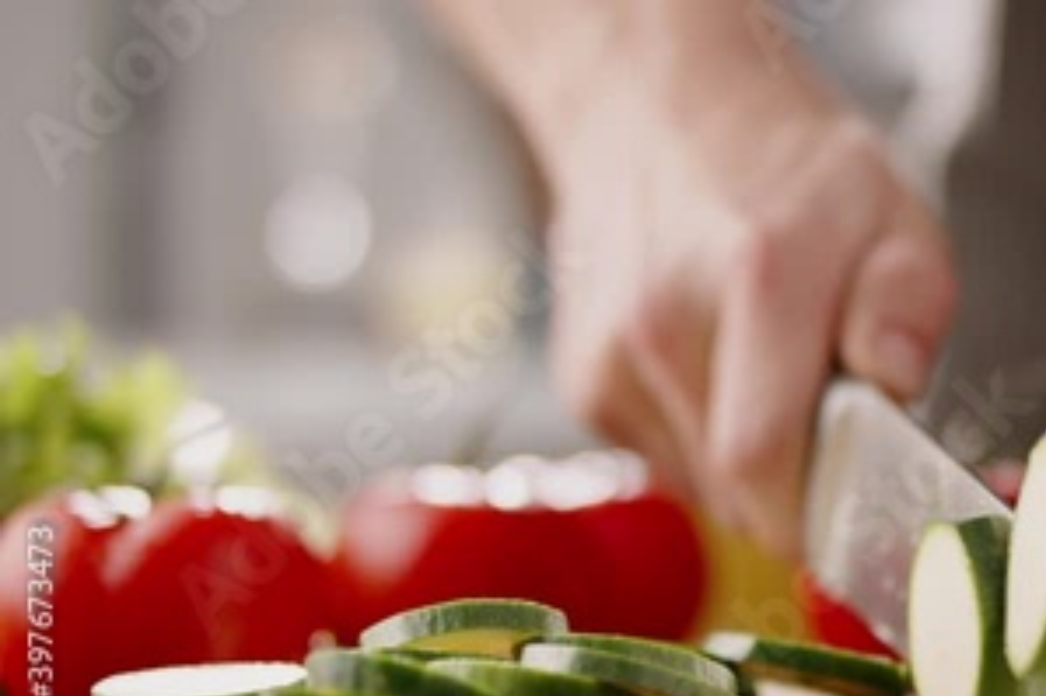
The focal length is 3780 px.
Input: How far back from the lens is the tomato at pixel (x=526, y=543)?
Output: The depth is 88.1 cm.
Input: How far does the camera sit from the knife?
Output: It's about 76.5 cm away.
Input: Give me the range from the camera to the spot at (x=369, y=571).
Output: It's about 87.4 cm away.
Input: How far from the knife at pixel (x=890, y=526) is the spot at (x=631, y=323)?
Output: Approximately 14.4 cm.
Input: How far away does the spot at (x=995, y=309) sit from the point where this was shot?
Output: 95.7 cm.
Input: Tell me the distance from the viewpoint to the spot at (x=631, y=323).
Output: About 88.7 cm from the camera.
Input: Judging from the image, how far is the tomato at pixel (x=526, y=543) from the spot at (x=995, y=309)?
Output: Estimated: 14.7 cm.
